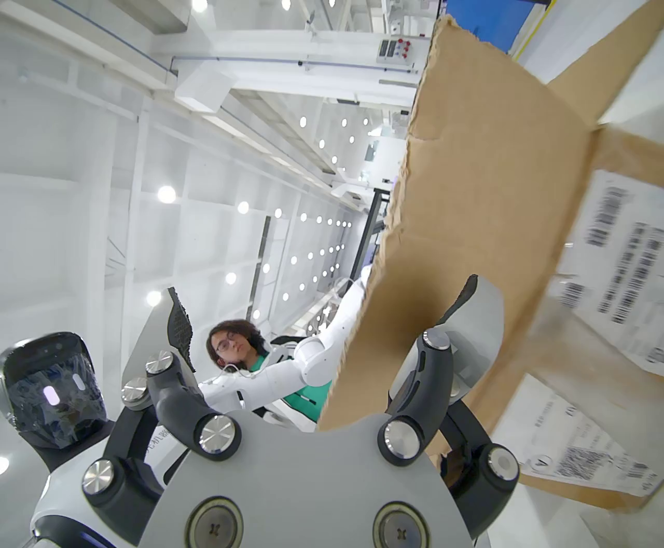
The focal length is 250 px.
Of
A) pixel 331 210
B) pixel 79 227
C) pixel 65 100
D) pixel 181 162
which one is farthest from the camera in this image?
pixel 331 210

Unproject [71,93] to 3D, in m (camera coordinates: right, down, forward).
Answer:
(-2.778, -1.957, 2.569)

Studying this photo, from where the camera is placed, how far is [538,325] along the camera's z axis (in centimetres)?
15.8

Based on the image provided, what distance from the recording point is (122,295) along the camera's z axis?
3659 millimetres

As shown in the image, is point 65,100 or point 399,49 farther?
point 399,49

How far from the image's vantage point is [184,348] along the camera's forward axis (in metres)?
0.097

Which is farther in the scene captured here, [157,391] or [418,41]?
[418,41]

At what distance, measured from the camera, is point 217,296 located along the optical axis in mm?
4942

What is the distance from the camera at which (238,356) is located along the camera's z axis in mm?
1446

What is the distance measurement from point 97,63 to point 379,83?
143.07 inches

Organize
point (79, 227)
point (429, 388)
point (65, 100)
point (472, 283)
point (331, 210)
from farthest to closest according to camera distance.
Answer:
point (331, 210) → point (79, 227) → point (65, 100) → point (472, 283) → point (429, 388)

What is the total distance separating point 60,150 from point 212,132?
203.4 centimetres

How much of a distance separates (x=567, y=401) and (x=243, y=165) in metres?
5.060

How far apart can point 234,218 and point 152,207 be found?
1.412m

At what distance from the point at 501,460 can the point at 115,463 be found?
106mm

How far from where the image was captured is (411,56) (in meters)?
3.272

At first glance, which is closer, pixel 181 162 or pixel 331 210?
pixel 181 162

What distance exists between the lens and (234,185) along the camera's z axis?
463.3cm

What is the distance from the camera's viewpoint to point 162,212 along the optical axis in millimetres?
3785

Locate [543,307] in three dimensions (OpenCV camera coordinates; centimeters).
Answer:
(15.1, 2.8, 15.5)

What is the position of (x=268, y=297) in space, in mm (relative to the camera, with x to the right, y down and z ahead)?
(-1267, 787, 6280)

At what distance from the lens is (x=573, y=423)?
15.9 cm

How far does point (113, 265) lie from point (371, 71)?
180.81 inches
